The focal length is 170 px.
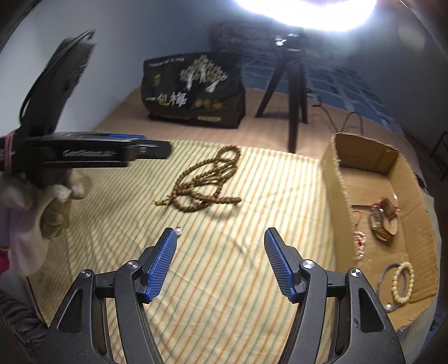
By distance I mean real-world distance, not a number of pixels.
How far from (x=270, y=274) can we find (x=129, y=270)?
0.147 metres

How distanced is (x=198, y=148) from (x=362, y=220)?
0.937ft

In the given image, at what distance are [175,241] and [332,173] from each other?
7.55 inches

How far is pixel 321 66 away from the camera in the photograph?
2.245 ft

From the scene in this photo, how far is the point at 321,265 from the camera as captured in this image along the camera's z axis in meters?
0.158

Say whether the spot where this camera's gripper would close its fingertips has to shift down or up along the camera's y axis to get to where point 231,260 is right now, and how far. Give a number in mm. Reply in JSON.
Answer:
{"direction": "down", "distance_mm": 46}

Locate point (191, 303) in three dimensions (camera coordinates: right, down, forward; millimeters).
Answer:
(-31, 126, 151)

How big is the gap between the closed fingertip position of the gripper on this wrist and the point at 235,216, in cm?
8.3

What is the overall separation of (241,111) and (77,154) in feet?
1.012

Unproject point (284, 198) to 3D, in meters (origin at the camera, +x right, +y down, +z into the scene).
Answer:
(0.086, 0.017, 0.217)

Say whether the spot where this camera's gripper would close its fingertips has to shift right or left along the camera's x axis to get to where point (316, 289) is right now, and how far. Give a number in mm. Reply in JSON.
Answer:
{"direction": "right", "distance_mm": 39}

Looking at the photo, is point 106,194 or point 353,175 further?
point 106,194

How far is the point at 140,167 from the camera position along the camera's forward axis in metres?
0.282

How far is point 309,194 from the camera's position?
0.217 metres

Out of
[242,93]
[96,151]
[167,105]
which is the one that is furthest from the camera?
[167,105]

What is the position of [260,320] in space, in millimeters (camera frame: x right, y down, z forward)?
(42, 138, 134)

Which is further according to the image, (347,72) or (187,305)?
(347,72)

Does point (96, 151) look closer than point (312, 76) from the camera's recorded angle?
Yes

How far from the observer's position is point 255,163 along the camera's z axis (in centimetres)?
25.9

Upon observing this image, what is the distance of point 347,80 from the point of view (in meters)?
0.619

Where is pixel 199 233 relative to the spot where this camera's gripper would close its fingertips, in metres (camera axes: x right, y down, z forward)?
(-0.026, 0.020, 0.072)

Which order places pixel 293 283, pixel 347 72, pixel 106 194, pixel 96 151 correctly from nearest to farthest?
pixel 293 283, pixel 96 151, pixel 106 194, pixel 347 72

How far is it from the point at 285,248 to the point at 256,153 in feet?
0.669

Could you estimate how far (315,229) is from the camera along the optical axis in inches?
7.30

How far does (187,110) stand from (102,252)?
29.9 cm

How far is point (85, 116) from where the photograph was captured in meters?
0.382

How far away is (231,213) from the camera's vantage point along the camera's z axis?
0.213 meters
